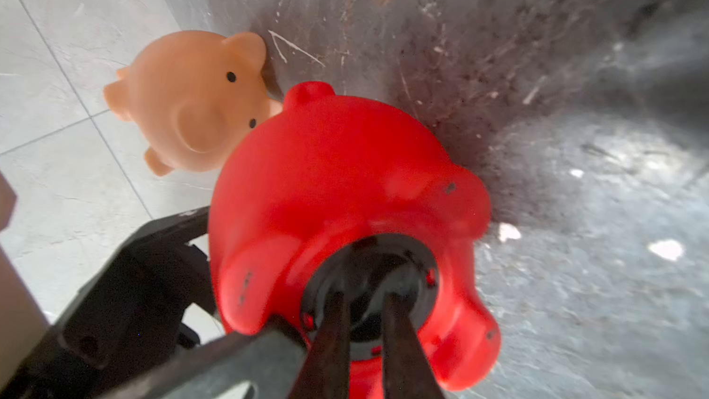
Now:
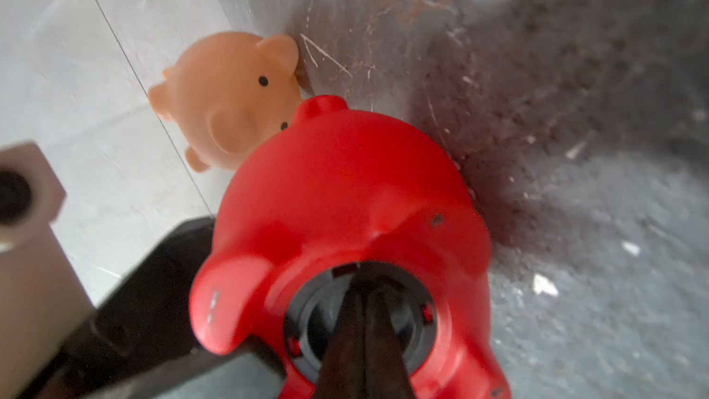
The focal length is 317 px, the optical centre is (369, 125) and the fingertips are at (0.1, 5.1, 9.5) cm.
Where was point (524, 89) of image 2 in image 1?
[487, 50]
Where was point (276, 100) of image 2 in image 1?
[244, 96]
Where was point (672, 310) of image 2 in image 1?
[609, 220]
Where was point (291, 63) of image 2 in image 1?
[258, 60]
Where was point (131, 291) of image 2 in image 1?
[101, 299]
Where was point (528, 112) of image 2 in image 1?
[491, 70]
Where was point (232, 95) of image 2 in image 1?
[199, 91]
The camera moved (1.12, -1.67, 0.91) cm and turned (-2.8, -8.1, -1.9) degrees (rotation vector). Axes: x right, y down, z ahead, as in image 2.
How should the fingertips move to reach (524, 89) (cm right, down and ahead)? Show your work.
Same point in image 1: (487, 50)
Lens distortion: small
With the camera's turn undone = (487, 50) rotated by (2.8, 8.1, 1.9) degrees = (546, 33)
Shift in y = 33 - 89 = -56 px
Pixels from centre = 33 - 125 = -92 px
Depth = (focal length · move down - pixels from centre · move ahead) / shift = (317 · (-1.67) - (-92) · 0.91) / (-56) = (-529.39 - (-83.72)) / (-56) = -445.67 / (-56) = 8.0 cm
Right of the camera = (x - centre x) · depth / focal length = (524 - 369) · 8.0 / 317 = 3.9 cm
Down from the camera = (y - centre y) · depth / focal length = (89 - 125) · 8.0 / 317 = -0.9 cm
Offset = (right, down, depth) - fingertips = (3.9, -0.9, 8.0) - (0.1, 5.1, 9.5) = (3.8, -6.0, -1.5) cm
Between the fingers? no
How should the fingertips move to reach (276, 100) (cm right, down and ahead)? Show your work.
Same point in image 1: (244, 96)
Lens distortion: small
With the camera's turn undone = (244, 96) rotated by (2.8, 8.1, 1.9) degrees = (294, 79)
Shift in y = 79 - 100 = -21 px
Pixels from centre = 79 - 125 = -46 px
Depth = (focal length · move down - pixels from centre · move ahead) / shift = (317 · (-1.67) - (-46) · 0.91) / (-21) = (-529.39 - (-41.86)) / (-21) = -487.53 / (-21) = 23.2 cm
Right of the camera = (x - centre x) · depth / focal length = (276 - 369) · 23.2 / 317 = -6.8 cm
Down from the camera = (y - centre y) · depth / focal length = (100 - 125) · 23.2 / 317 = -1.8 cm
Offset = (right, down, depth) - fingertips = (-6.8, -1.8, 23.2) - (0.1, 5.1, 9.5) = (-6.9, -6.9, 13.7) cm
Between the fingers? no
